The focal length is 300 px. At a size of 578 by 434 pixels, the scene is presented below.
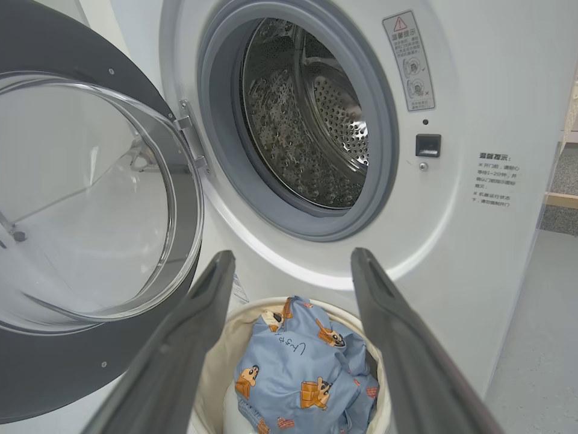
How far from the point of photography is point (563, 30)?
0.18m

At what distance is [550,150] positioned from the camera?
0.707 feet

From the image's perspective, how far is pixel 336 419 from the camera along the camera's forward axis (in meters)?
0.37

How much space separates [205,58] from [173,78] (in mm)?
102

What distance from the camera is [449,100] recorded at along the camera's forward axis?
0.832 ft

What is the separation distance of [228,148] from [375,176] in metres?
0.29

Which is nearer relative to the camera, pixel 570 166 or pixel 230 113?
pixel 230 113

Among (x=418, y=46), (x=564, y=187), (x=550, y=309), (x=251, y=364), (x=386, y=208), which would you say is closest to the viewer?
(x=418, y=46)

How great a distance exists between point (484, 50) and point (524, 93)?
0.04 metres

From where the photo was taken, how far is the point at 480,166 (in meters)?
0.25

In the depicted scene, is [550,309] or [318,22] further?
[550,309]

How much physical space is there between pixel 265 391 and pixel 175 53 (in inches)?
20.15

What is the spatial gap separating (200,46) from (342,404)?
20.63 inches

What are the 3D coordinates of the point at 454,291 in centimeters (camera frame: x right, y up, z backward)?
(19.0, -8.6, -33.8)

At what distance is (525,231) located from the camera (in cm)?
25.6

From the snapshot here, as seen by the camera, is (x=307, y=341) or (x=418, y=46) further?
(x=307, y=341)

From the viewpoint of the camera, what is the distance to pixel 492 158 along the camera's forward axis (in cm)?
24.3

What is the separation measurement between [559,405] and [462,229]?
1.535 ft

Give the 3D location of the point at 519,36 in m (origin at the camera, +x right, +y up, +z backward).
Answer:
(0.158, 0.124, -0.194)

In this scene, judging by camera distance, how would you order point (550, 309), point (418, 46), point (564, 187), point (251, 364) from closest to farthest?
point (418, 46), point (251, 364), point (550, 309), point (564, 187)

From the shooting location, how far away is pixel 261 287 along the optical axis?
0.68 meters

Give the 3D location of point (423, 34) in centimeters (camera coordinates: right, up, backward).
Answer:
(11.2, 15.2, -24.2)

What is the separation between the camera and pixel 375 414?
39.0 centimetres
